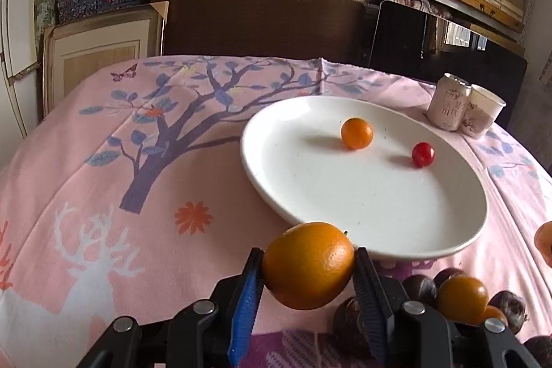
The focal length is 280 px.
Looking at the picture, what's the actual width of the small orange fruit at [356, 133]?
about 1.5 inches
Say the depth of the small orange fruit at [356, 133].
about 11.8 inches
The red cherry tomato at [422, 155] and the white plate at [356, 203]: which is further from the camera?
the red cherry tomato
